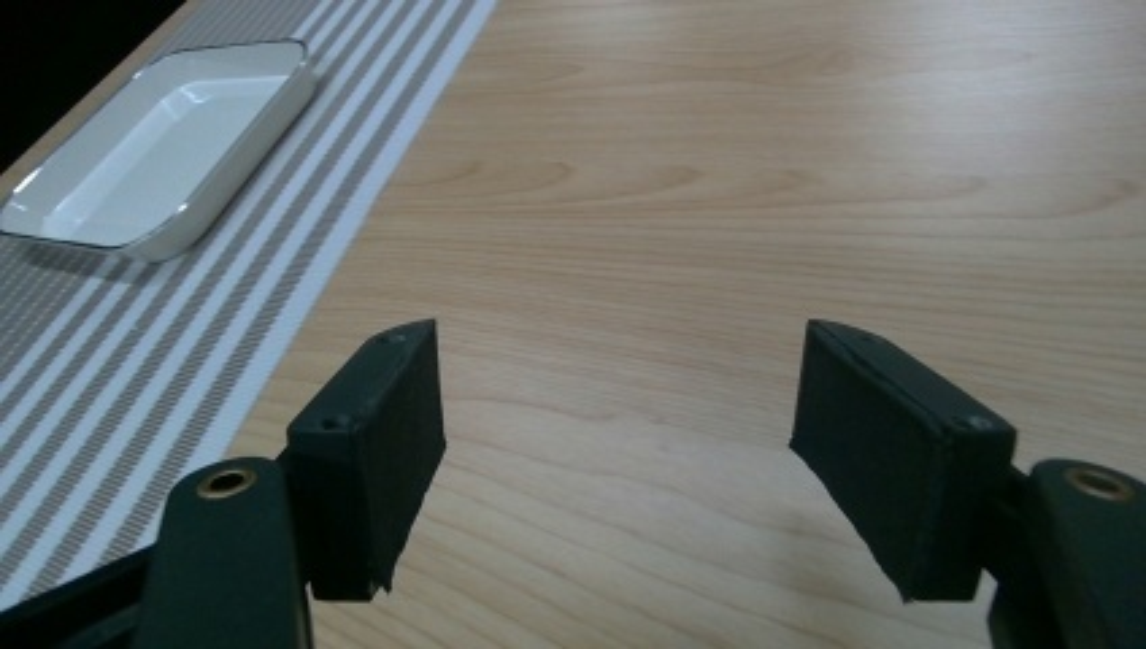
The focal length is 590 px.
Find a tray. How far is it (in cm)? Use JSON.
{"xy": [128, 190], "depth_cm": 32.3}
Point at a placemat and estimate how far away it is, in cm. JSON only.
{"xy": [144, 344], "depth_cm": 24.4}
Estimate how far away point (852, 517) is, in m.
0.084
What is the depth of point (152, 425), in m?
0.217
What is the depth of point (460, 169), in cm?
24.6
